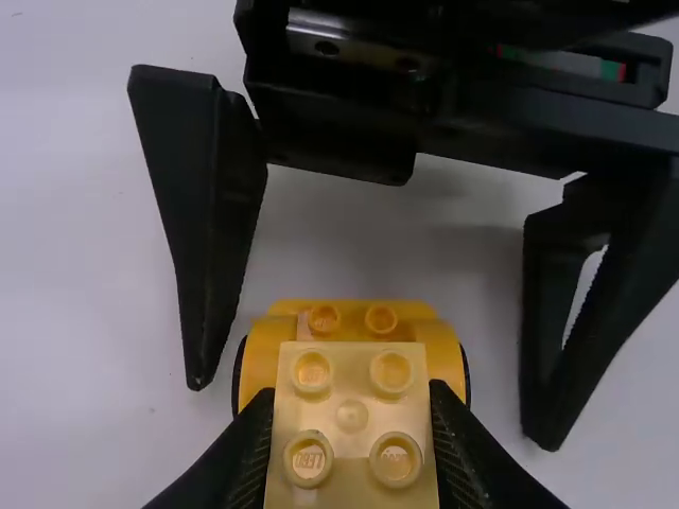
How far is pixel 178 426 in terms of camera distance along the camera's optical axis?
0.123 metres

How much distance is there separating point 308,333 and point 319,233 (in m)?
0.058

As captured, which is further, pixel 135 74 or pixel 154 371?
pixel 154 371

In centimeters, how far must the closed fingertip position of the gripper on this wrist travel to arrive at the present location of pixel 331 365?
1.4

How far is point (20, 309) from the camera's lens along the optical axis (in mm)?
141

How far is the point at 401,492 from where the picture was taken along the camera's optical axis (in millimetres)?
78

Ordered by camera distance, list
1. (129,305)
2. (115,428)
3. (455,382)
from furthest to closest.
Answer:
1. (129,305)
2. (115,428)
3. (455,382)

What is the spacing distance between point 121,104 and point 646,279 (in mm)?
220

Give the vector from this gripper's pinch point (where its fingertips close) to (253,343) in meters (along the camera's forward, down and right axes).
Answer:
(0.010, -0.013, -0.025)

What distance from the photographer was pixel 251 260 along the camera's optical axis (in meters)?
0.154

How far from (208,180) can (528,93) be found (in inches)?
2.92

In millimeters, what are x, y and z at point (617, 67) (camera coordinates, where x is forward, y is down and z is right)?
(93, -43, 61)

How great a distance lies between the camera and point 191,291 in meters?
0.103

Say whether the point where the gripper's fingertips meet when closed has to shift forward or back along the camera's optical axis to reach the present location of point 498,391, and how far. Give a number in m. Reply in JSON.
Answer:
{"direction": "forward", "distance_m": 0.037}

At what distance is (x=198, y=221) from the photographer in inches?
3.82

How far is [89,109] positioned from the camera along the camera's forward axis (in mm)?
194

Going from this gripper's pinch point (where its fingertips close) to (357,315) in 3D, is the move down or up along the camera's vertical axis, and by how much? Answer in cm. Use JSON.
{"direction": "up", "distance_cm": 1.9}

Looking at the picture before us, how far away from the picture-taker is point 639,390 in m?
0.133

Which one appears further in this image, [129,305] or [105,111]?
[105,111]

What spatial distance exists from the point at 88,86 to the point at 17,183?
2.54 inches

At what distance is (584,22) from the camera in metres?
0.068

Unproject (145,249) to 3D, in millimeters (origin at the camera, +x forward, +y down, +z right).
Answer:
(155, -3, -76)

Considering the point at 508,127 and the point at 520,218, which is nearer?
the point at 508,127

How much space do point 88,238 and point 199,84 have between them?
10.1cm

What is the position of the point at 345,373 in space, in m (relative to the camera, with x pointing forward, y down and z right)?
(0.089, 0.025, -0.001)

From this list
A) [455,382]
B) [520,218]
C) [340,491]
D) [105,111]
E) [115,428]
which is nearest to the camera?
[340,491]

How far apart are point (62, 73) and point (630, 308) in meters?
0.262
